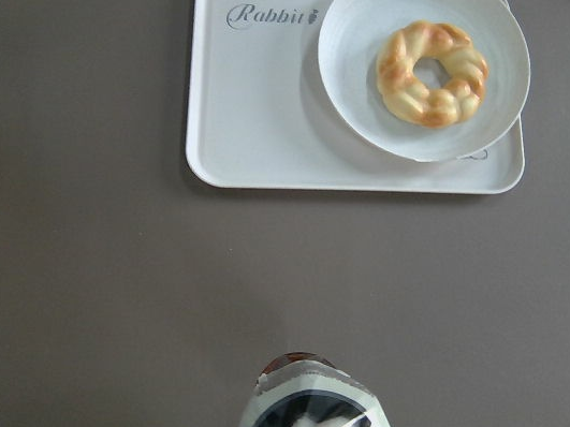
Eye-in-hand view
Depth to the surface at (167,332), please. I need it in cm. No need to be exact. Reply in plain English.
About 41 cm.
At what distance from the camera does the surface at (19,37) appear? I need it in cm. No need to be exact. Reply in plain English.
I'd estimate 45 cm.
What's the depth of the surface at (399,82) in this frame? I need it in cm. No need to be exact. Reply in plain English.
44 cm, roughly.
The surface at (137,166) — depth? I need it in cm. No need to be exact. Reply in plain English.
That's 43 cm.
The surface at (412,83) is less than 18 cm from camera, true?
No.
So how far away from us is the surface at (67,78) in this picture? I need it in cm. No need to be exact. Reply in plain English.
Roughly 44 cm from the viewpoint.
